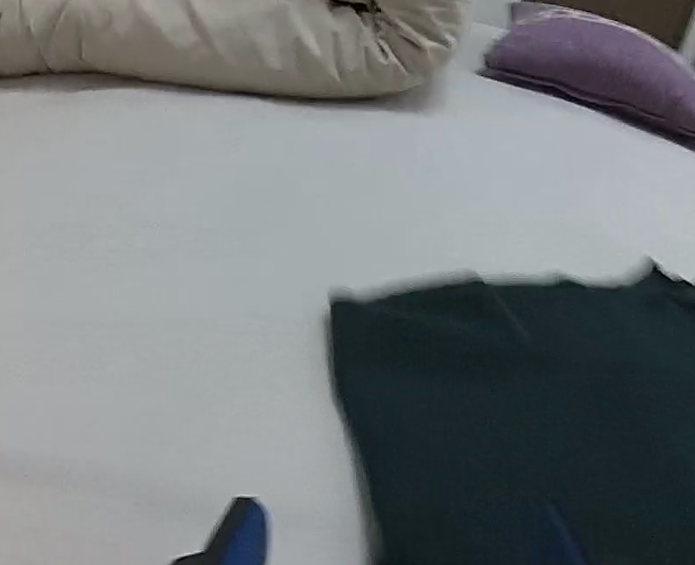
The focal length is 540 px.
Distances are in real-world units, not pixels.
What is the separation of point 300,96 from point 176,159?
0.172m

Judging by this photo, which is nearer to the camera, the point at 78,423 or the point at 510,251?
the point at 78,423

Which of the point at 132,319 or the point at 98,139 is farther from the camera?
the point at 98,139

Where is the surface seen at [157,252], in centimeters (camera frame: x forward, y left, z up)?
(28.4, 10.6, 1.9)

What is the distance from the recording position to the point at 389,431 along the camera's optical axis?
0.194 m

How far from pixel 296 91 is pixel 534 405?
1.245ft

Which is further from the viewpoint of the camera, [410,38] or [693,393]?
[410,38]

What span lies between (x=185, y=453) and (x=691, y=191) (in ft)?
1.828

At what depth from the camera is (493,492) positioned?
17.6 cm

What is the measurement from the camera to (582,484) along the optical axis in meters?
0.180

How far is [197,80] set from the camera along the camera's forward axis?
1.580 feet

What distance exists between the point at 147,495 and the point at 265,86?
401mm

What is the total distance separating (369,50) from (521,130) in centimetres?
17.9

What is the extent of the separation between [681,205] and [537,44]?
1.109 ft

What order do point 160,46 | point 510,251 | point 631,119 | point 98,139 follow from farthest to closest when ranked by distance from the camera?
point 631,119, point 160,46, point 98,139, point 510,251

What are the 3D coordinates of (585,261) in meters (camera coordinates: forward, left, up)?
(0.336, -0.160, 0.018)

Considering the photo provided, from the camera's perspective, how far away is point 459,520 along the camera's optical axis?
16.5cm

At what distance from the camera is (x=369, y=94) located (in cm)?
48.7

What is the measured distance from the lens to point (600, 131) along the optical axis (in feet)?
1.905

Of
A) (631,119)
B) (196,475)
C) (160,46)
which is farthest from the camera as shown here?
(631,119)

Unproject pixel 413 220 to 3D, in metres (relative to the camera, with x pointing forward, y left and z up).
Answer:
(0.340, -0.042, 0.040)

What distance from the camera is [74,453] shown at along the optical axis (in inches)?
7.18

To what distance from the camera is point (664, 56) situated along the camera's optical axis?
63.4cm
